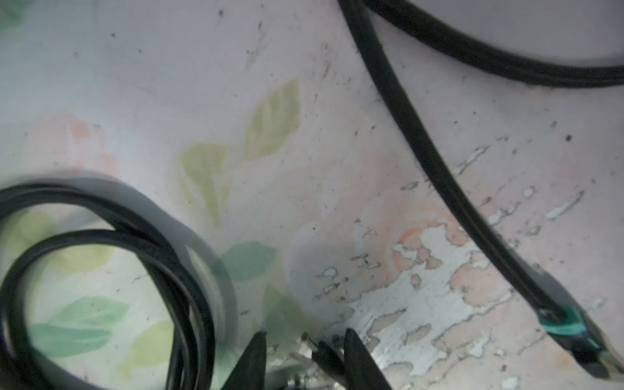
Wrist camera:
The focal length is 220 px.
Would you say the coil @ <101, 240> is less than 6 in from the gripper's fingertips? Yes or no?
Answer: Yes.
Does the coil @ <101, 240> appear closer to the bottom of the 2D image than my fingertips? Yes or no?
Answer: No.
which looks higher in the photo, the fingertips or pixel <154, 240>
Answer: Pixel <154, 240>.
